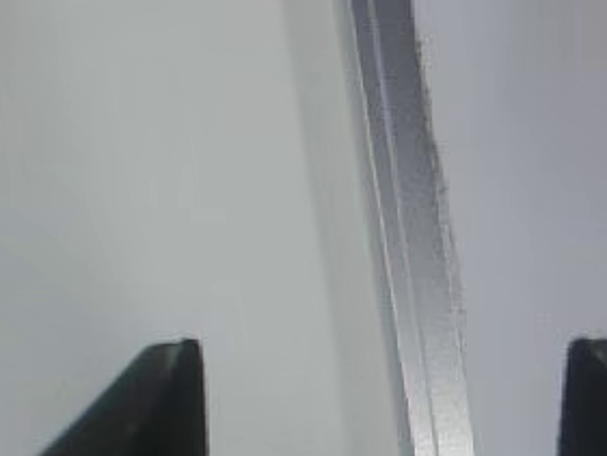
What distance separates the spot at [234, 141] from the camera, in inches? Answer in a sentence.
The scene depth at the spot at [234, 141] is 12.9 inches.
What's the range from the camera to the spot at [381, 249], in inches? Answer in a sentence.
The depth of the spot at [381, 249] is 13.1 inches.
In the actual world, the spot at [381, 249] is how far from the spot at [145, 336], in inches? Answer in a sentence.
The 3D distance between the spot at [381, 249] and the spot at [145, 336] comes to 3.1 inches.
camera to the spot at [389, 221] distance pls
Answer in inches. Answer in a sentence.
The spot at [389, 221] is at a depth of 13.0 inches.
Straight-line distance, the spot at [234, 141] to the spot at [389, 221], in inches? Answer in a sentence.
Measured in 3D, the distance from the spot at [234, 141] to the spot at [389, 221] is 2.1 inches.
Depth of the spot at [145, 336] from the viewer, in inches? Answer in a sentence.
Looking through the camera, the spot at [145, 336] is about 13.3 inches away.
